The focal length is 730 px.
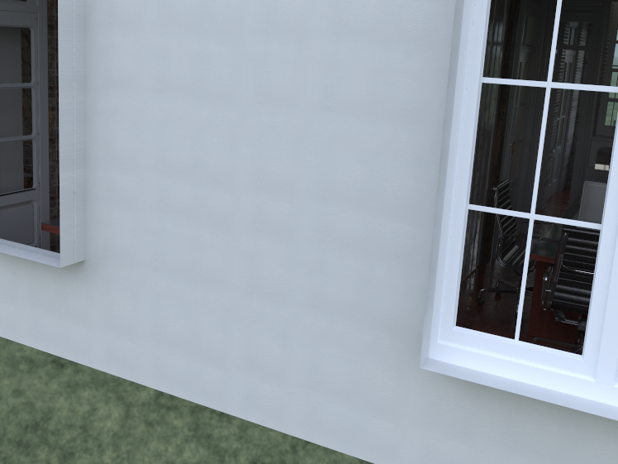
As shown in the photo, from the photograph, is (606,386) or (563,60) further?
(563,60)

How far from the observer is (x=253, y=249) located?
3892mm

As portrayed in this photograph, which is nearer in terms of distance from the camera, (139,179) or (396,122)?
(396,122)

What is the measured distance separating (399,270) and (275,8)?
1416 mm

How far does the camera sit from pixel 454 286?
10.8ft

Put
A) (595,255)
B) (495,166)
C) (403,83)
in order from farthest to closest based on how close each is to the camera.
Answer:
(495,166)
(595,255)
(403,83)

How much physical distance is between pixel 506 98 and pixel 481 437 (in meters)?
4.28

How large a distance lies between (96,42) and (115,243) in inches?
46.4

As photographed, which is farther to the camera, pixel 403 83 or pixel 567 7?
pixel 567 7

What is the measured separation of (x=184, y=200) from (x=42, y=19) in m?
2.82

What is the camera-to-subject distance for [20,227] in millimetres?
6064

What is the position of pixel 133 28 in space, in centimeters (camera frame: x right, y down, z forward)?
(-97, -112, 396)

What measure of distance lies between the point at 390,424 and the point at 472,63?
5.96 feet

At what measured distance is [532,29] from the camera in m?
7.88

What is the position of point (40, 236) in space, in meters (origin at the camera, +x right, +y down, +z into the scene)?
(-2.32, 0.04, 6.27)

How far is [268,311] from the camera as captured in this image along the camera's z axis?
3.93m

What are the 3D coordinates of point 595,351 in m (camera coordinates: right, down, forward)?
(1.17, 0.49, 3.08)

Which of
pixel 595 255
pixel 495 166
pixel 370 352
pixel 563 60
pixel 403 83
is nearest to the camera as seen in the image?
pixel 403 83

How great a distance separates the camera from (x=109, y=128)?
4181mm

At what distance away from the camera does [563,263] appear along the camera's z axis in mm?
4785

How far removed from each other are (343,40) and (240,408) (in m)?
2.09

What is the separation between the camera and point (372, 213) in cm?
354

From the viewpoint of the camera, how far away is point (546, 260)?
16.6 feet
